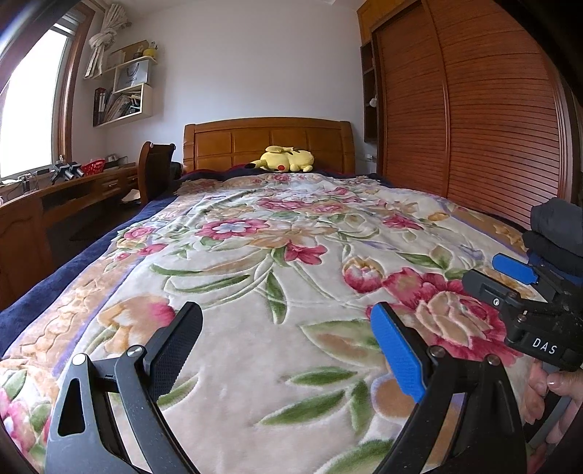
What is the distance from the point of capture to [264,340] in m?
0.243

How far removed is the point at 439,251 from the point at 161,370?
0.557 metres

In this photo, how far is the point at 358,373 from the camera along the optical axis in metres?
0.194

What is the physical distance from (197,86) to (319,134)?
3.685 feet

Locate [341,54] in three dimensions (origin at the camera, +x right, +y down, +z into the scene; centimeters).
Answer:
(50.3, -174.0, 146.9)

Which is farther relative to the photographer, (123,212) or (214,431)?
(123,212)

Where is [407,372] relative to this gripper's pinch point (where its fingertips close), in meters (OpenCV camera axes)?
(0.046, 0.014, -0.063)

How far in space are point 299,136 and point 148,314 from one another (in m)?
1.723

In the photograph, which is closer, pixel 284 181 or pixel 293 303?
pixel 293 303

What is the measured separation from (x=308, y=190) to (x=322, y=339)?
3.363 ft

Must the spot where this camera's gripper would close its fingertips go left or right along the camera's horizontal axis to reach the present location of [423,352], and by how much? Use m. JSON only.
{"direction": "right", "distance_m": 0.052}

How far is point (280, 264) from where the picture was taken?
0.420m

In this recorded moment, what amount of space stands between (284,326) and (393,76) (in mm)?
1713

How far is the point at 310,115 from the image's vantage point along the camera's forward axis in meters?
1.681

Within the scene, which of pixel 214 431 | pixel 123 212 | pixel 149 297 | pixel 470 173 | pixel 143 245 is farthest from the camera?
pixel 123 212

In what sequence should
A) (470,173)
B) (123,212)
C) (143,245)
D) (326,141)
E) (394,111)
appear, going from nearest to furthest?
(143,245), (470,173), (123,212), (394,111), (326,141)

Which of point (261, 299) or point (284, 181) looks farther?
point (284, 181)

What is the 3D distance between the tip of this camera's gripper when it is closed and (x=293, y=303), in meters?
0.188

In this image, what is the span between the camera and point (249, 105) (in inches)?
62.37

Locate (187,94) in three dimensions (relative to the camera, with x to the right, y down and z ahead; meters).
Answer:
(-0.837, -1.259, 1.458)

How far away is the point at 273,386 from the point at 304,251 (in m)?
0.317

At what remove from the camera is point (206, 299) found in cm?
31.2

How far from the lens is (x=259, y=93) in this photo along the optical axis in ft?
5.112

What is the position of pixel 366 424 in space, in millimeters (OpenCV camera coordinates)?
(67, 152, 138)

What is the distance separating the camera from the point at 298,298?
323 millimetres

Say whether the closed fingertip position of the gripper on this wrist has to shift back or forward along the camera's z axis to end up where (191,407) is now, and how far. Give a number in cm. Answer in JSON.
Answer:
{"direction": "forward", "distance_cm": 2.3}

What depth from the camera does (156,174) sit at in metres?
1.083
